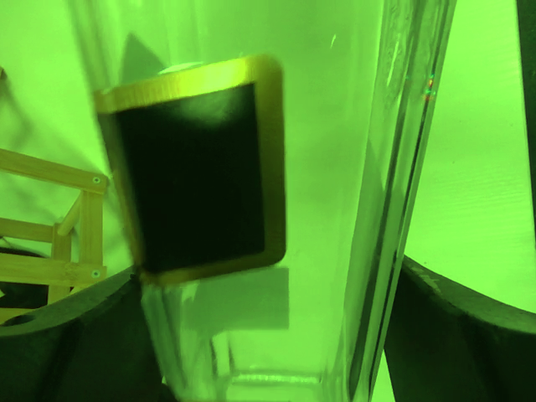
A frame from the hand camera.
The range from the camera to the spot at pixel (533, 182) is 23.0 centimeters.
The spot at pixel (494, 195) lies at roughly 24.3 centimeters from the camera.
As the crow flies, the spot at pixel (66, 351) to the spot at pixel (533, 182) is 27.1 centimeters.
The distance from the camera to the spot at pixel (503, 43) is 20.4 centimeters.
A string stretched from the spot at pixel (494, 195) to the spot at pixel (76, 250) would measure 45.7 centimeters.
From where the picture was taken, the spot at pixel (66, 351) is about 6.4 centimeters away.
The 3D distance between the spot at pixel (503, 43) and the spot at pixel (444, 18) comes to 3.7 centimeters.
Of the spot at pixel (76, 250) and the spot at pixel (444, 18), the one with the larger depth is the spot at pixel (76, 250).
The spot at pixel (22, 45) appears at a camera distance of 35.6 centimeters.
